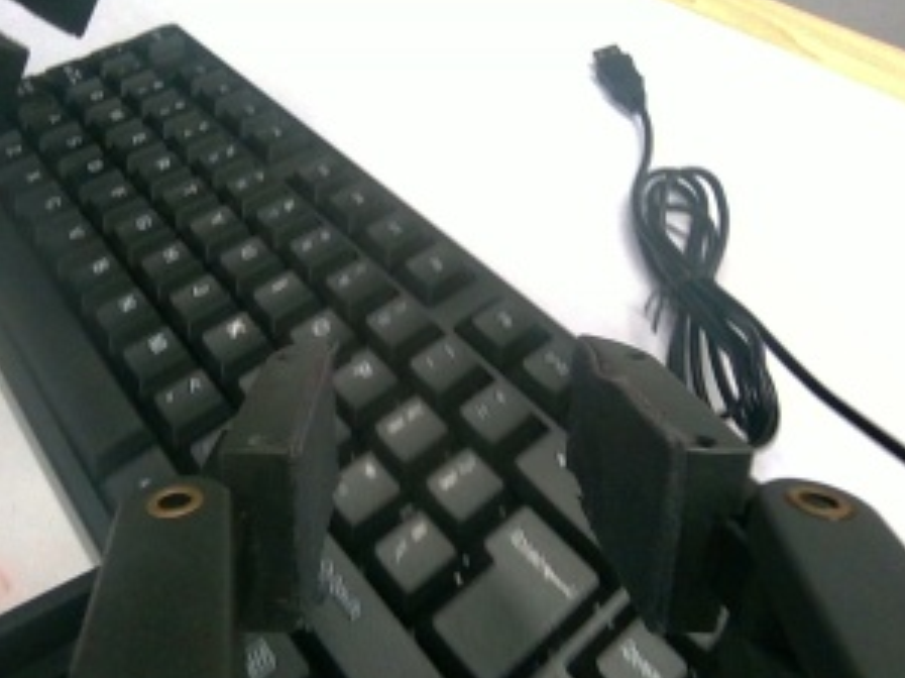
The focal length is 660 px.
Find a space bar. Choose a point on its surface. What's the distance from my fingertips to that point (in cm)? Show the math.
Where the fingertips would meet: at (447, 391), depth ≈ 11.2 cm
Space bar: at (92, 407), depth ≈ 16.7 cm
Ahead = object depth - fingertip depth = 16.7 - 11.2 = 5.5 cm
Right of the fingertips ≈ -8.6 cm
Down from the fingertips ≈ 0.7 cm
Total distance = √(ahead² + right² + down²) = √(5.5² + (-8.6)² + 0.7²) = 10.2 cm
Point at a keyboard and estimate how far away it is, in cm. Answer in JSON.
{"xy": [167, 240], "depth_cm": 20.2}
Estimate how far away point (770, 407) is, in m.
0.166
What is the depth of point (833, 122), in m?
0.284
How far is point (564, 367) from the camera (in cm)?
16.9
